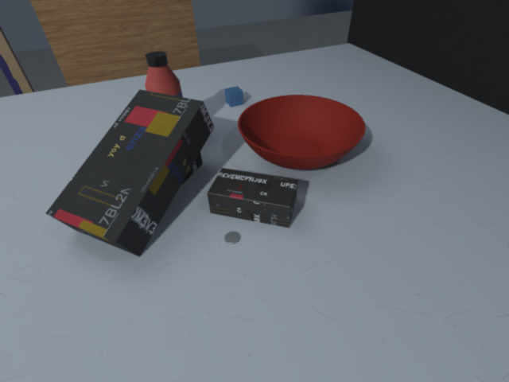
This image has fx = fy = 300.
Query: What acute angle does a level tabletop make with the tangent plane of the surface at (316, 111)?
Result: about 57°
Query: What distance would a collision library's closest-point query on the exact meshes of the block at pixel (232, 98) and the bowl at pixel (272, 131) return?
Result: about 110 millimeters
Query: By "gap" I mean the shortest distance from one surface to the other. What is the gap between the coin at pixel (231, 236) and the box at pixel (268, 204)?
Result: about 22 millimeters
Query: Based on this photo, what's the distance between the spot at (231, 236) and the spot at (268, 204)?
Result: about 58 millimeters
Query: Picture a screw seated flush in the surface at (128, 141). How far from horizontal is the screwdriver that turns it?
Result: about 69°
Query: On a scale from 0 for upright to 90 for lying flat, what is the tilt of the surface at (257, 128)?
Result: about 40°
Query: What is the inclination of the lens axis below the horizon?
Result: about 41°
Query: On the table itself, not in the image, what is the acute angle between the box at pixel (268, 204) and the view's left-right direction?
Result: about 16°
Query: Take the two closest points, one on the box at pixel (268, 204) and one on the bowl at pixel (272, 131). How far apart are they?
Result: about 24 millimeters
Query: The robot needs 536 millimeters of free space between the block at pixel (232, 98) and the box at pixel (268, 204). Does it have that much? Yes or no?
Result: no
